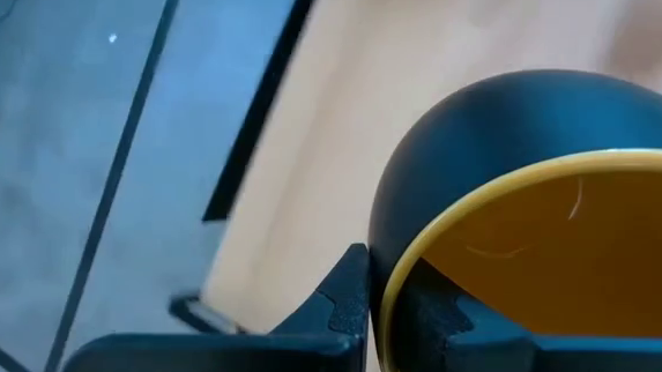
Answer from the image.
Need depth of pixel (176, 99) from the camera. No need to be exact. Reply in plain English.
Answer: Relative to the camera, pixel (176, 99) sits at a depth of 153 centimeters.
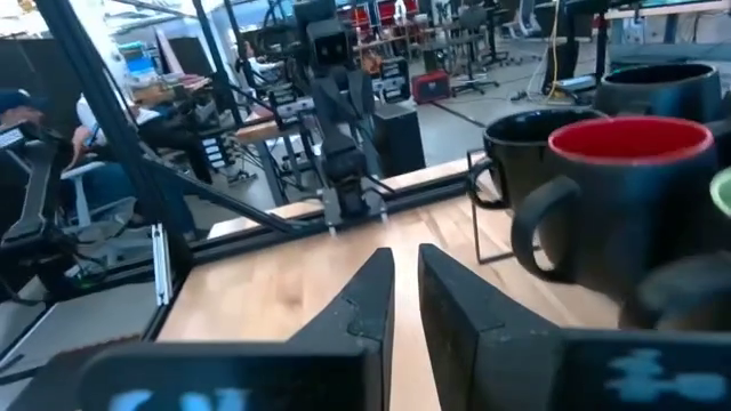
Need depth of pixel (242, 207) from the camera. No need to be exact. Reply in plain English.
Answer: Relative to the camera, pixel (242, 207) sits at a depth of 72 centimeters.
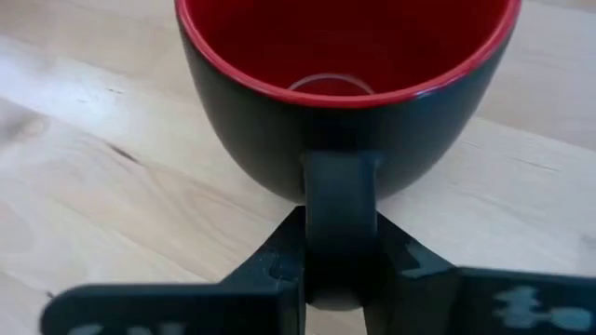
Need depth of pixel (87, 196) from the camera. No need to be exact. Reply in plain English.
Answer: Relative to the camera, pixel (87, 196) sits at a depth of 18 centimeters.
